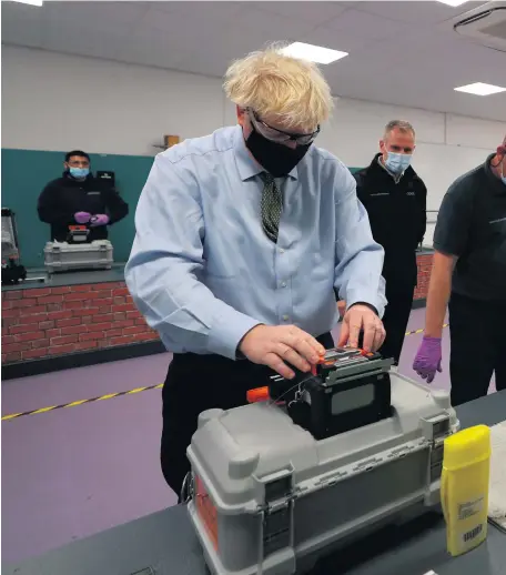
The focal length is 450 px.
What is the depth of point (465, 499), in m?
0.713
